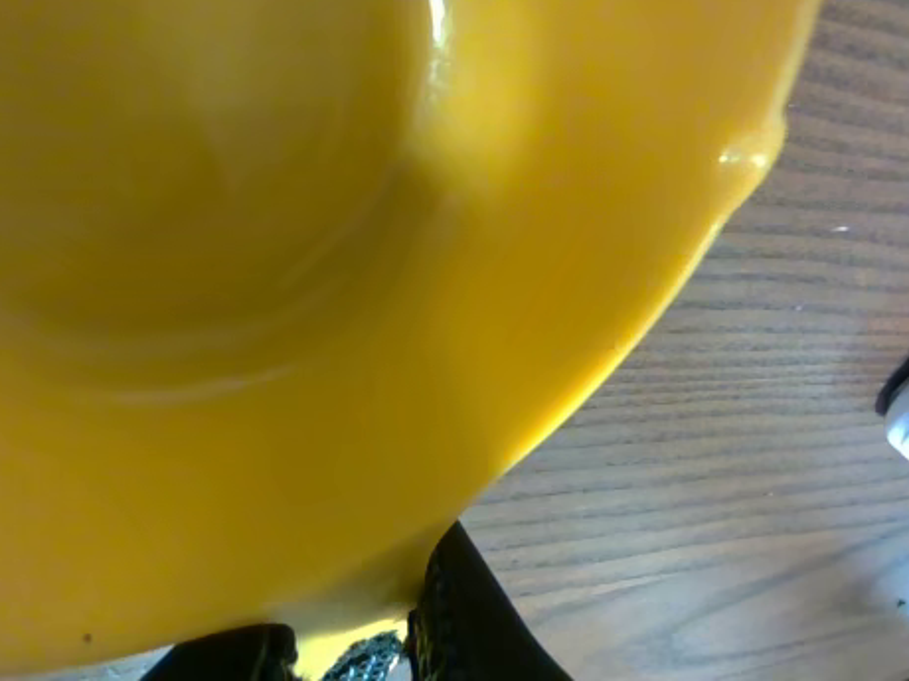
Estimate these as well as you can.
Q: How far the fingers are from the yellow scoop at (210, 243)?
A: 0.054m
